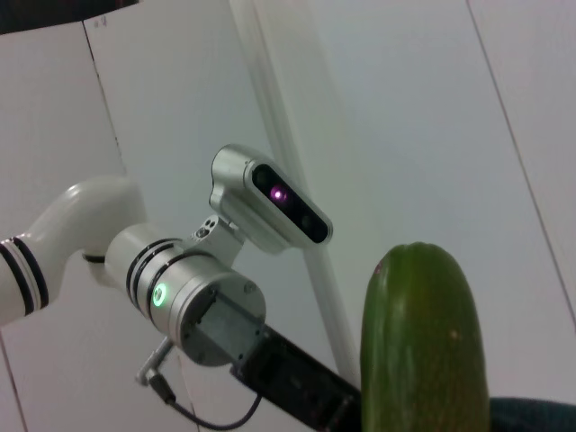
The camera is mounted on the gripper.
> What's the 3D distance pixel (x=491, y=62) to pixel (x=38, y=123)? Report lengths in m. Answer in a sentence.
Between pixel (x=491, y=62) and pixel (x=38, y=123), the distance is 1.047m.
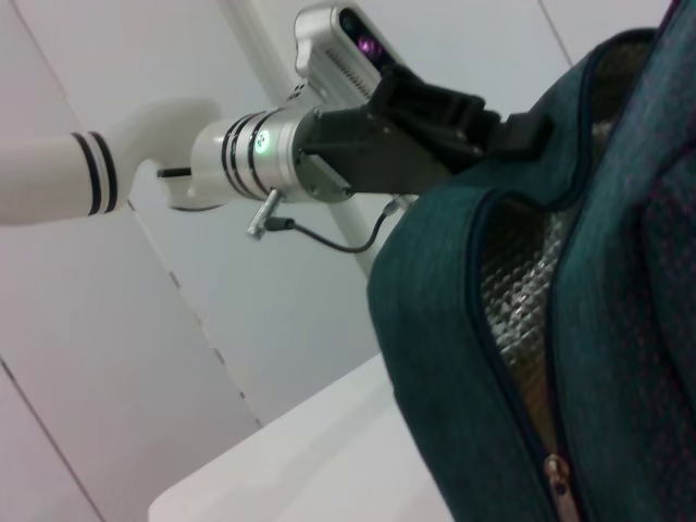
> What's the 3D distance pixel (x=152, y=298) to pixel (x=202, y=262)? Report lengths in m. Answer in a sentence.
Between pixel (x=152, y=298) and pixel (x=202, y=262), the distance is 0.120m.
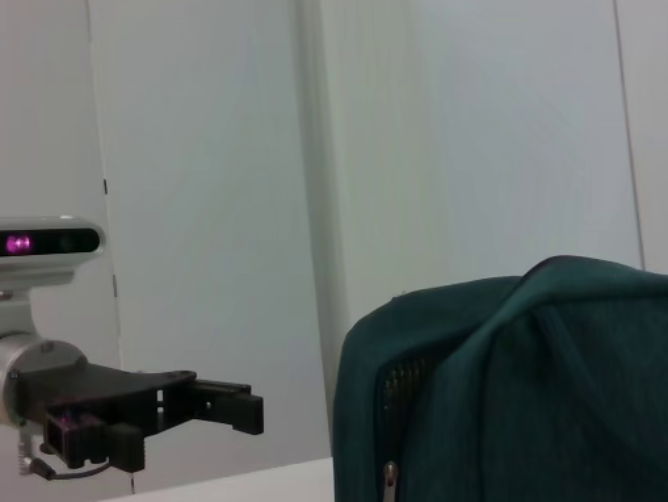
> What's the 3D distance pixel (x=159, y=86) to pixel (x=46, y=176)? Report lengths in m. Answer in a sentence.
Between pixel (x=159, y=86) and pixel (x=46, y=176), the distance is 0.242m.
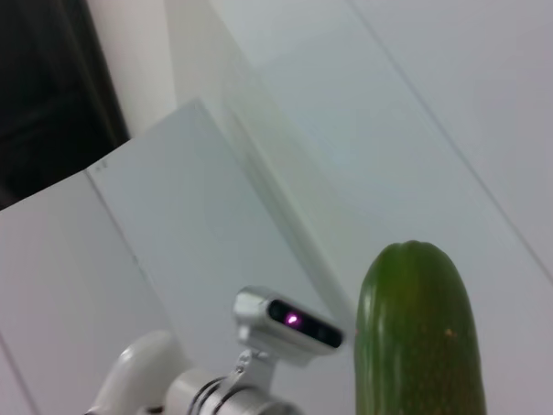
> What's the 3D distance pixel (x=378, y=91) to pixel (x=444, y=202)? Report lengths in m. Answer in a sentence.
Between pixel (x=378, y=91) and pixel (x=444, y=202), the distance is 0.157m.
